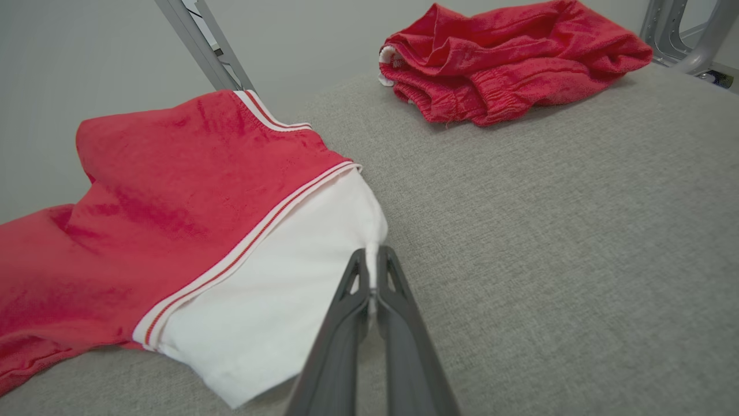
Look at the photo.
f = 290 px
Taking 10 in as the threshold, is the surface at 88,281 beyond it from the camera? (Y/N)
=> N
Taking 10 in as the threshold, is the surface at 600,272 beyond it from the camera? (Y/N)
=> N
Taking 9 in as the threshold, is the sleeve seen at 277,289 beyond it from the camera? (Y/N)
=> N
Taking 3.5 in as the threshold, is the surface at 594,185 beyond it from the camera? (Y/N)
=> Y
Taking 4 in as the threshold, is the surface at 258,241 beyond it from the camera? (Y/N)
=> Y
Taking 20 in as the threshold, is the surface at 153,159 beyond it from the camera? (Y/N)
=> N
